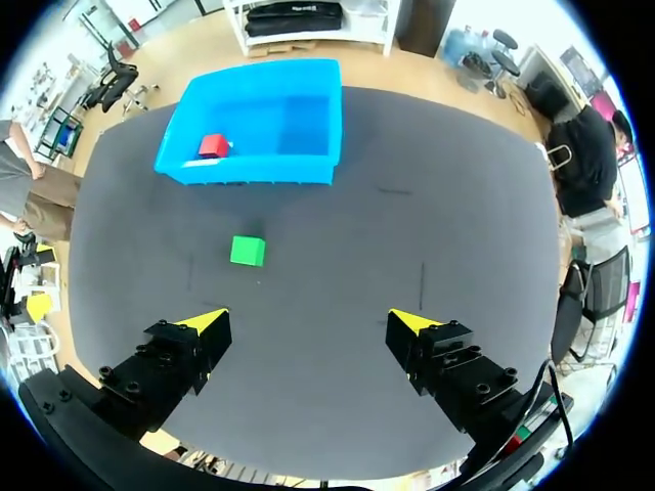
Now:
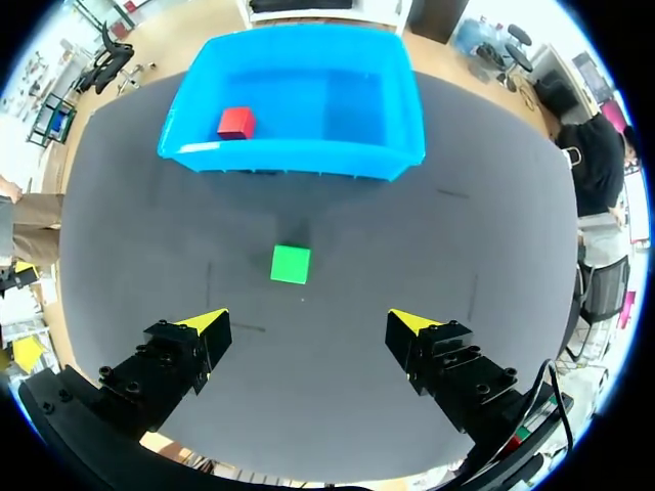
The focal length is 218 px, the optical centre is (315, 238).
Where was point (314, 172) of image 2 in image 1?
[269, 181]
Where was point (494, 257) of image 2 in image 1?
[444, 248]
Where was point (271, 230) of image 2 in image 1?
[235, 228]
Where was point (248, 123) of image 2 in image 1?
[221, 146]
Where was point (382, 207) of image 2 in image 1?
[324, 206]
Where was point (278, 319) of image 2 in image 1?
[240, 300]
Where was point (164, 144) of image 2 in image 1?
[159, 162]
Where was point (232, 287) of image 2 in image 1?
[206, 274]
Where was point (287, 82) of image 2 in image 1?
[254, 110]
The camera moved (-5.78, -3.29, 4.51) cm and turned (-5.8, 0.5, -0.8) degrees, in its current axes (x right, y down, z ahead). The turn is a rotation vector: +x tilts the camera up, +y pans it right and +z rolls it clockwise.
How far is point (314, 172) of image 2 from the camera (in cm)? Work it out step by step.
In image 1: (269, 181)
Lens distortion: small
Corrected for the turn = (269, 181) rotated by (5.8, -0.5, 0.8) degrees = (266, 156)
Shift in x = 266 − 314 = -48 px
Pixels from centre = 266 − 315 = -49 px
Depth = (focal length × move right − pixels from centre × move ahead) / shift = (218 × (-5.78) − (-49) × 4.51) / (-48) = (-1260.04 − (-220.99)) / (-48) = -1039.05 / (-48) = 21.6 cm
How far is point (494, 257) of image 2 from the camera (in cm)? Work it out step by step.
In image 1: (444, 248)
Lens distortion: too large to triangulate
Depth by eye ≈ 19.9 cm
